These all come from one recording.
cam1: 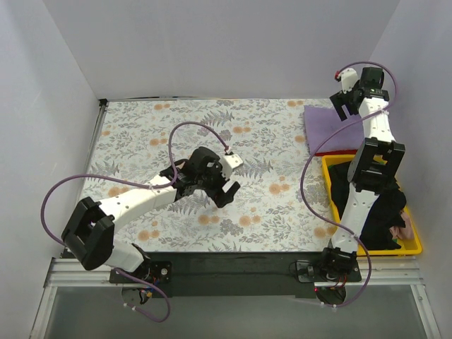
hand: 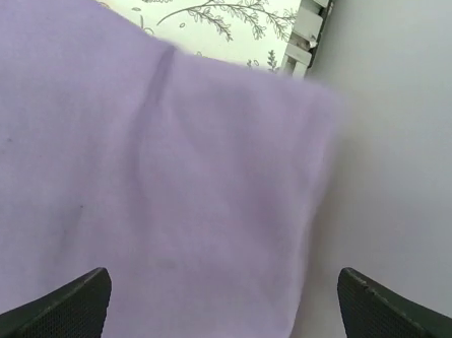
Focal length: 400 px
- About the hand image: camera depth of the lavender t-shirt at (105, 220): 24 centimetres.
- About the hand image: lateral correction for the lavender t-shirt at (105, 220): Left.
